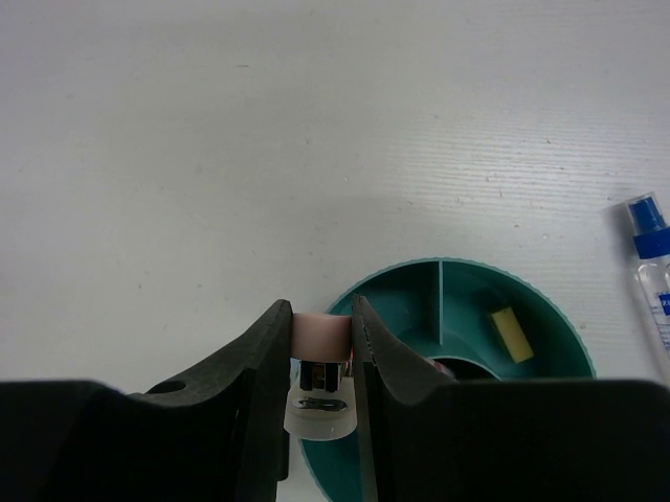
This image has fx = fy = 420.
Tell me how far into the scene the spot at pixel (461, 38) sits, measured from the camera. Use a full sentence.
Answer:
The depth of the spot at pixel (461, 38) is 303mm.
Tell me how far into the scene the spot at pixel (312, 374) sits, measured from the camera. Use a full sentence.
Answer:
The depth of the spot at pixel (312, 374) is 139mm.
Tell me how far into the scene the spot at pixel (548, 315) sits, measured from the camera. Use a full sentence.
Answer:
The depth of the spot at pixel (548, 315) is 209mm.
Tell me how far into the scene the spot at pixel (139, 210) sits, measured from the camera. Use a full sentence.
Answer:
The depth of the spot at pixel (139, 210) is 329mm.
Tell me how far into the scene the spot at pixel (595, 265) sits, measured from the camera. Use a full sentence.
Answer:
The depth of the spot at pixel (595, 265) is 284mm.
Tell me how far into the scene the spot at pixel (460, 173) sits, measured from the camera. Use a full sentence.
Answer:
The depth of the spot at pixel (460, 173) is 299mm.
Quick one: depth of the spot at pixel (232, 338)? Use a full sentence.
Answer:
The spot at pixel (232, 338) sits 315mm from the camera.
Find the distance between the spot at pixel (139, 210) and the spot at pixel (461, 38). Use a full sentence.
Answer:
distance from the spot at pixel (139, 210) to the spot at pixel (461, 38) is roughly 281mm
